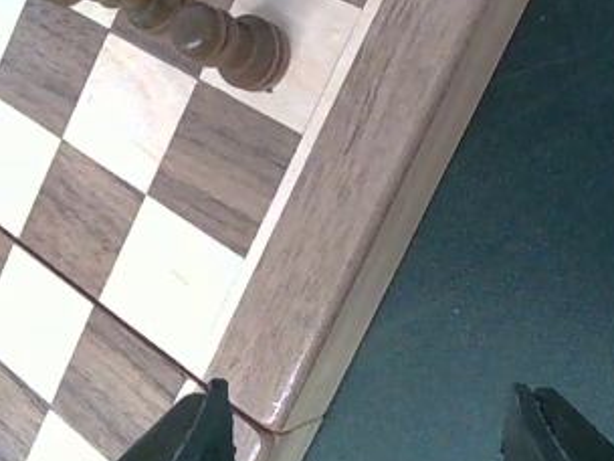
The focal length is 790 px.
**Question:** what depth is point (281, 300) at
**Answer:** About 16.9cm.

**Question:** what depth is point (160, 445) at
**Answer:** About 7.8cm.

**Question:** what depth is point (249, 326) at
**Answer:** About 17.3cm.

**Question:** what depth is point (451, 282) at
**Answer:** About 17.7cm.

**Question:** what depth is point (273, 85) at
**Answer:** About 17.0cm.

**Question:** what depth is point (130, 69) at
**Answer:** About 18.9cm.

